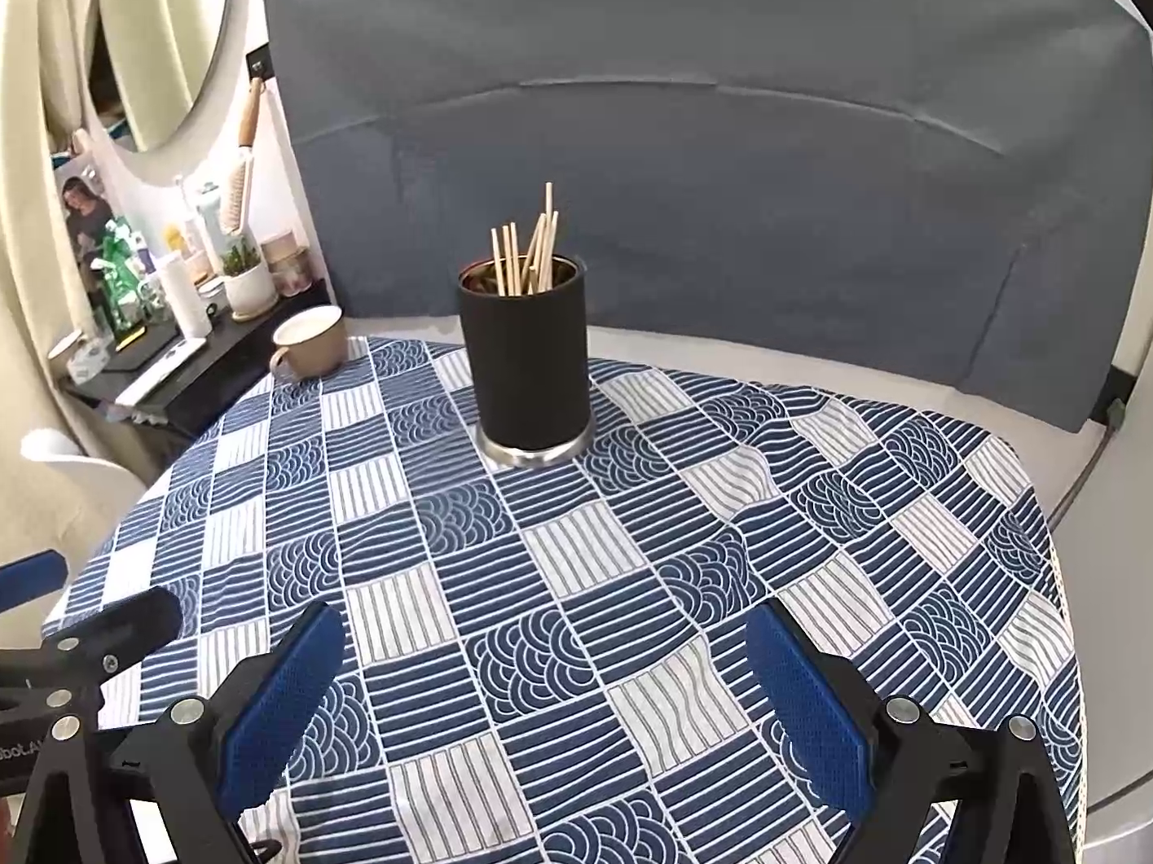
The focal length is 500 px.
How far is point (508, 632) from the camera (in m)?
0.336
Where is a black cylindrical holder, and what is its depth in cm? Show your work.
Position in the image: (525, 359)
Edge pixels: (470, 365), (587, 359)
Size in the image = √((587 - 470)² + (365 - 359)²) = 117 px
True size ≈ 9.9 cm
Distance = focal length · true size / size in the image = 500 · 9.9 / 117 = 42.3 cm
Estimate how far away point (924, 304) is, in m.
0.421
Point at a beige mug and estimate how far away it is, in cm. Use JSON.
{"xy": [310, 340], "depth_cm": 57.4}
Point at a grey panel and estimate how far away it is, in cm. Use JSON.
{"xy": [702, 167], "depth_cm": 43.6}
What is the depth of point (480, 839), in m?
0.229
